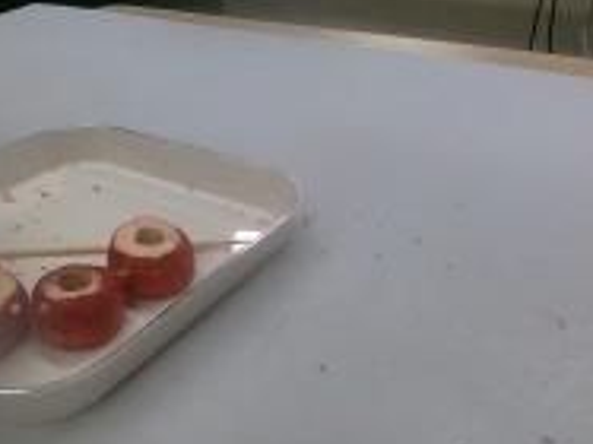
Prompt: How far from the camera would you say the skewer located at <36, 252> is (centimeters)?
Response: 26.1 cm

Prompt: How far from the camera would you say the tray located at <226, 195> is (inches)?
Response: 11.6 in

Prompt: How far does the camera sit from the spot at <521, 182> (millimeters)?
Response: 308 mm

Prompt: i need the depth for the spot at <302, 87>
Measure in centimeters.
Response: 42.3 cm

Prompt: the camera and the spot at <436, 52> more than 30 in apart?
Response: no

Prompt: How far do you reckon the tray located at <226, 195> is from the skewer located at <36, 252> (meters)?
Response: 0.082 m

